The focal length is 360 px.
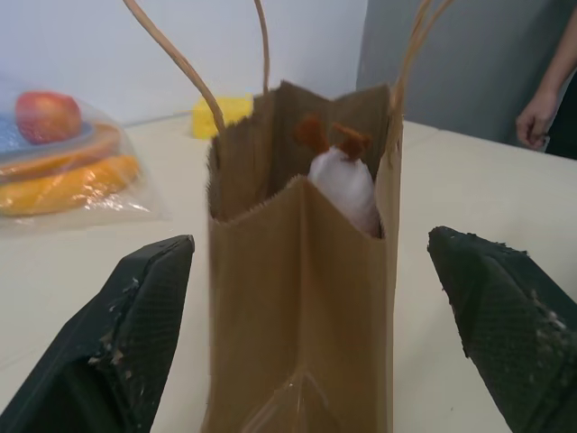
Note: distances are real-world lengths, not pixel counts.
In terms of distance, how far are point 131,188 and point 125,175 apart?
0.021 meters

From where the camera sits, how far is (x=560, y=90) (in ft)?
2.708

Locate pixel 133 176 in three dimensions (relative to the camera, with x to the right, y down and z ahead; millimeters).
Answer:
(-176, -46, 405)

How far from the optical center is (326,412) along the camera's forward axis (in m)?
0.170

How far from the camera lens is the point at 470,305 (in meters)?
0.081

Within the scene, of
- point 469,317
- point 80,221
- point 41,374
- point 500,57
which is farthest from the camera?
point 500,57

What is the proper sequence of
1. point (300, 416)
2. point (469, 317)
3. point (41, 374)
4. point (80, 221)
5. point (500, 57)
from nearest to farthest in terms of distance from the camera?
1. point (41, 374)
2. point (469, 317)
3. point (300, 416)
4. point (80, 221)
5. point (500, 57)

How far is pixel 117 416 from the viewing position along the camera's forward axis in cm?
6.2

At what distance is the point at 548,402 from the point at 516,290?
0.064 ft

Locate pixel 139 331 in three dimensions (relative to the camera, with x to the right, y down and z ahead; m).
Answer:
(-0.028, 0.021, 0.066)

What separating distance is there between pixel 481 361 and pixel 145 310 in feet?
0.239

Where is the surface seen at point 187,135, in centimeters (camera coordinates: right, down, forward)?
(-16.2, -13.1, 57.0)

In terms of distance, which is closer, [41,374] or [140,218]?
[41,374]

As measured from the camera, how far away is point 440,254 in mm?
95

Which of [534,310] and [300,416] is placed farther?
[300,416]

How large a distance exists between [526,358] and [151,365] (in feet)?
0.233

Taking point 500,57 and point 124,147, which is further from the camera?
point 500,57

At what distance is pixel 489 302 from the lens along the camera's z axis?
7.4cm

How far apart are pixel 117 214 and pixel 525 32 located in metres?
0.988

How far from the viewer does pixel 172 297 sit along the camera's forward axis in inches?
3.25

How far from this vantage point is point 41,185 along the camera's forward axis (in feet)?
1.147

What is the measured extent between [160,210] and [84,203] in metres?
0.076

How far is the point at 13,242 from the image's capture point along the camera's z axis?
0.326m
